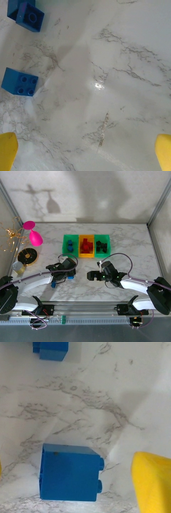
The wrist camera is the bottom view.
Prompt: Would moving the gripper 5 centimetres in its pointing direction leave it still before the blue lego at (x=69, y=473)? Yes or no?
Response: no

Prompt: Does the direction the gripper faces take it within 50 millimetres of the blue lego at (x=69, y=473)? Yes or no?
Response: yes

